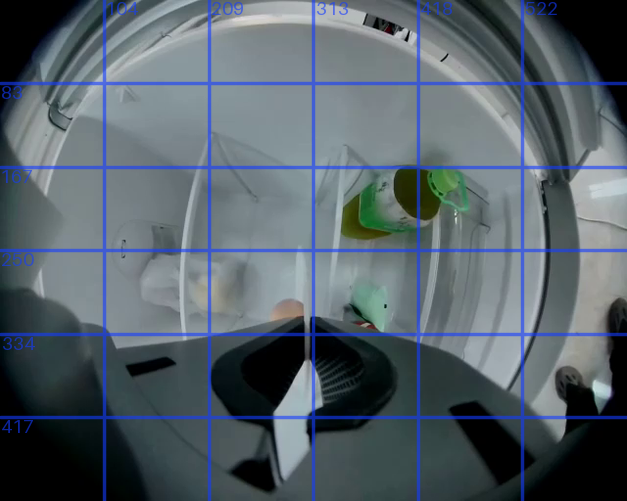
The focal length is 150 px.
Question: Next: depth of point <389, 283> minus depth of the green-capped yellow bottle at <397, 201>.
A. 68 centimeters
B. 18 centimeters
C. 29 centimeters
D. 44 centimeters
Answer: C. 29 centimeters

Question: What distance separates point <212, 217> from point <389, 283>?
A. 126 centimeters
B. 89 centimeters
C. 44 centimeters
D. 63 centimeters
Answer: D. 63 centimeters

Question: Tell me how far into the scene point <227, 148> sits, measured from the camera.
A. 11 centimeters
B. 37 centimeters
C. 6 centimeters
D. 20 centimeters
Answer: D. 20 centimeters

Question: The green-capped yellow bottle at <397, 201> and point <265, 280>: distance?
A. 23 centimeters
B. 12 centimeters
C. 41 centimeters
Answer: C. 41 centimeters

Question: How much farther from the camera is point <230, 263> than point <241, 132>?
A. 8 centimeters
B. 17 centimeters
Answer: B. 17 centimeters

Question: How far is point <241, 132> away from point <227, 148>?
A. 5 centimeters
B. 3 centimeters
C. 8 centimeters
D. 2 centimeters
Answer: A. 5 centimeters

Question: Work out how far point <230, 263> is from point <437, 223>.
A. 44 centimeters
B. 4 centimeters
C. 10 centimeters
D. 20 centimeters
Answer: A. 44 centimeters

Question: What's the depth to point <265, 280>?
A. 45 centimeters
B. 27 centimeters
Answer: A. 45 centimeters

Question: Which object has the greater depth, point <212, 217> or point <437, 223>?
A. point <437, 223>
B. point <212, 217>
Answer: B. point <212, 217>

